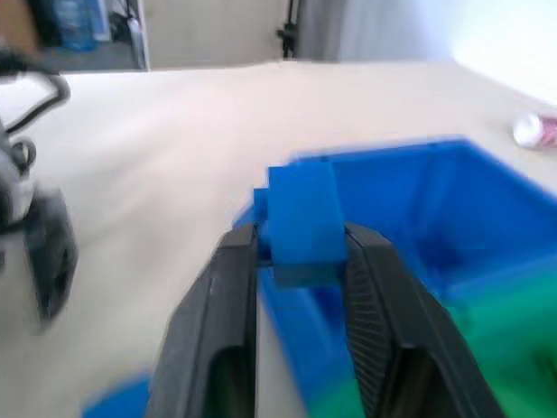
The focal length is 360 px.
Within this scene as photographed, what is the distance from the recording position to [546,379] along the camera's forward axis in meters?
0.20

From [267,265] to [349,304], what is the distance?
0.074 feet

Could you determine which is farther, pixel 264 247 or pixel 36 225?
pixel 36 225

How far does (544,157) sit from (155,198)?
18.74 inches

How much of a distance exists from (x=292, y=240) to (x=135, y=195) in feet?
0.89

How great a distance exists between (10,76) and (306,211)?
167 millimetres

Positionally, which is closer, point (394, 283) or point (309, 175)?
point (394, 283)

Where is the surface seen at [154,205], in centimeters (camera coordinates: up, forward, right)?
(0.3, 31.5, -11.0)

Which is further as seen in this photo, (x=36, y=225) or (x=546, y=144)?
(x=546, y=144)

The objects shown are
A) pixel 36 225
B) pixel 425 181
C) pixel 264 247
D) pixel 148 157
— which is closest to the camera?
pixel 264 247

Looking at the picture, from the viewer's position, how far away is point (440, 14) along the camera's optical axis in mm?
842

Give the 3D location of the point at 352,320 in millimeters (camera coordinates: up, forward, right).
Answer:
(-24, 76, 16)

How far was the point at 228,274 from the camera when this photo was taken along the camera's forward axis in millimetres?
69

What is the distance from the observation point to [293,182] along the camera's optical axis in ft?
0.32

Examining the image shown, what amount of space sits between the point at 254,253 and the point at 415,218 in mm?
242

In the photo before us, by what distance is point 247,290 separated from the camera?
0.07 m

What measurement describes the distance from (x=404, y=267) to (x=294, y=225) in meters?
0.03

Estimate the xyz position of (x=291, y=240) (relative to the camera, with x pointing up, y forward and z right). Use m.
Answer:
(-0.008, 0.089, 0.003)

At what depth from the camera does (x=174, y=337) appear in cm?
6.0

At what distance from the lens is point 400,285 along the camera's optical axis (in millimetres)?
66

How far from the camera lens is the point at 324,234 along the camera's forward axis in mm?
88

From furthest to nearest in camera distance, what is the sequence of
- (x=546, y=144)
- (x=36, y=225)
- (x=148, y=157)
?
(x=546, y=144) > (x=148, y=157) > (x=36, y=225)

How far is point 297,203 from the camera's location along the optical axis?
3.68 inches
